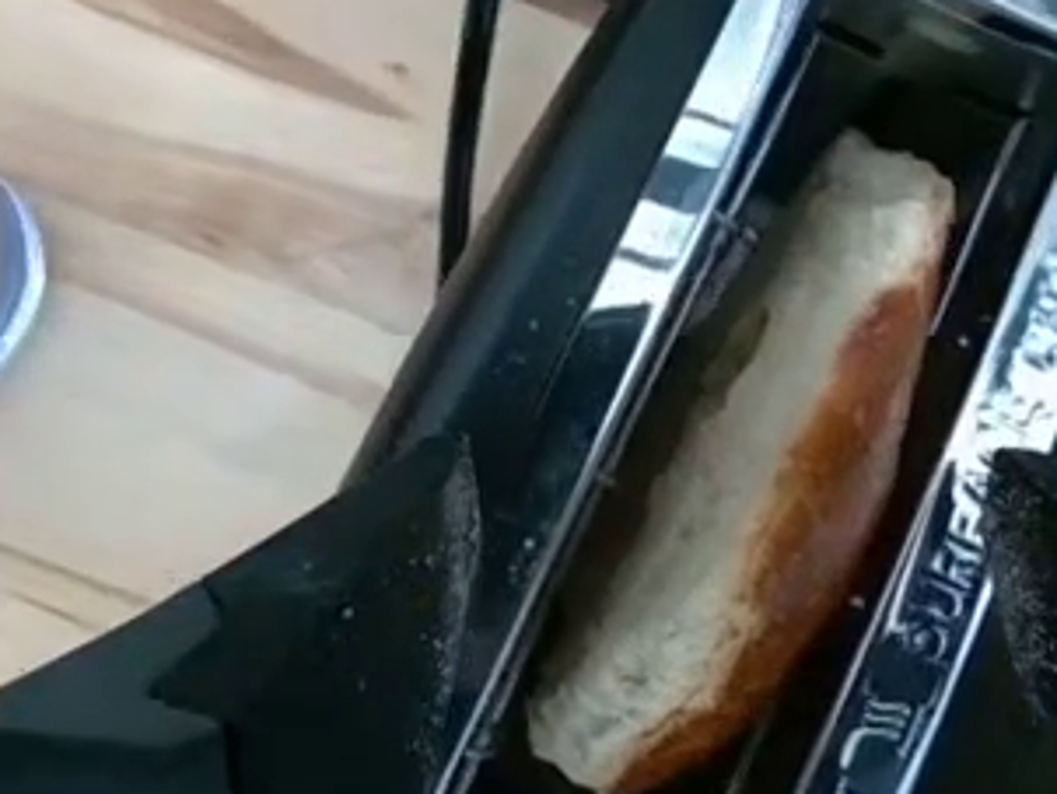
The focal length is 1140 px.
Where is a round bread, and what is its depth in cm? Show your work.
Pixel: (761, 477)
Edge pixels: (588, 790), (935, 170)
Apparent size = sqrt((935 - 588)^2 + (790 - 170)^2) = 710 px
Physical size: about 8.0 cm
Distance from the camera = focal length * physical size / apparent size = 1140 * 8.0 / 710 = 12.8 cm
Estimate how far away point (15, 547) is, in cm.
26.1
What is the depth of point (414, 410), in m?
0.122
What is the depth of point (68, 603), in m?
0.261
